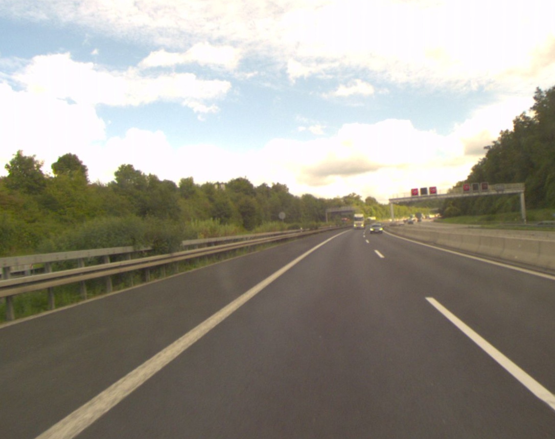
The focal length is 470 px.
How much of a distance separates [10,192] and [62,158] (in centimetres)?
1291

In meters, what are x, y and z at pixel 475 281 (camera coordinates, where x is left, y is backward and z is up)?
(-5.48, -12.12, -1.70)

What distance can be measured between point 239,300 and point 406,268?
7.63m

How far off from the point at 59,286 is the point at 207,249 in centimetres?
1086

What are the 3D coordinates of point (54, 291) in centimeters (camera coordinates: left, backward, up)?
(470, -1080, -158)

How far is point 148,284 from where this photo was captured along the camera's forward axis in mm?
16584

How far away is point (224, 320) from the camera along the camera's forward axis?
8.57m

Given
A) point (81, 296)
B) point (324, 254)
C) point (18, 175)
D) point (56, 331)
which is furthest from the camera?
point (18, 175)

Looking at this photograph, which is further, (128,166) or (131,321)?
(128,166)

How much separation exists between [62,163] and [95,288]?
60.4 meters

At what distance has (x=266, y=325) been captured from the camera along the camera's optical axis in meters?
7.90

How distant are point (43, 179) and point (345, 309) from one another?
202ft

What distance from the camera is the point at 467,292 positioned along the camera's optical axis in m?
10.3

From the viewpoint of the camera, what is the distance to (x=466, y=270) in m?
14.8

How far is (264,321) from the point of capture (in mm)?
8329

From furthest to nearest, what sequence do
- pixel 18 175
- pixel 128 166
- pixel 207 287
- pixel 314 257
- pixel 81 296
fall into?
pixel 128 166 → pixel 18 175 → pixel 314 257 → pixel 207 287 → pixel 81 296

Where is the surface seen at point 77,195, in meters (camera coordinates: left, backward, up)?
(24.53, -63.00, 3.00)

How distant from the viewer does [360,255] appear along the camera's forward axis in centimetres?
2417

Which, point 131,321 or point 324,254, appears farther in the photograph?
point 324,254

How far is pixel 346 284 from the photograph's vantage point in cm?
1270

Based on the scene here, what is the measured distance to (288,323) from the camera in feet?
26.3

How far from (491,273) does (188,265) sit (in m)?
12.5

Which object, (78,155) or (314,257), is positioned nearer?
(314,257)
